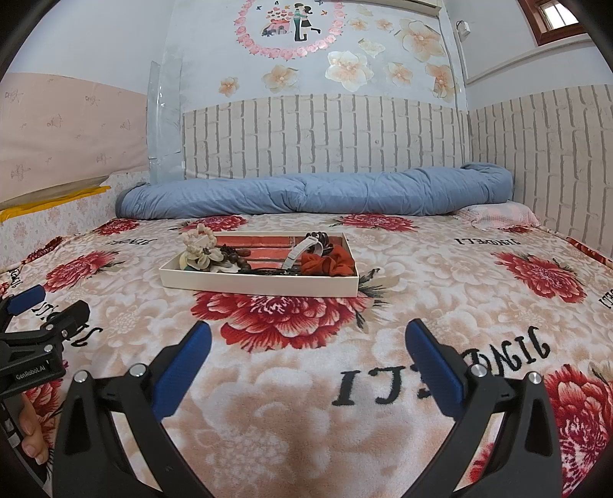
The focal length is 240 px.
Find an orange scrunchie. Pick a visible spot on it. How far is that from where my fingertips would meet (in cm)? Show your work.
Where the fingertips would meet: at (309, 316), depth ≈ 12.9 cm
Orange scrunchie: at (337, 263), depth ≈ 36.2 cm
Forward = object depth - fingertip depth = 36.2 - 12.9 = 23.3 cm
Right of the fingertips ≈ 4.5 cm
Down from the fingertips ≈ -1.7 cm
Total distance = √(forward² + right² + down²) = √(23.3² + 4.5² + (-1.7)²) = 23.8 cm
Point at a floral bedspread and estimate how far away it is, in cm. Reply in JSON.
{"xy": [267, 421], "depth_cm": 14.9}
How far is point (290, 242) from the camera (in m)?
0.558
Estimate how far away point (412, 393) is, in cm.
16.6
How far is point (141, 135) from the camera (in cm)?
106.9
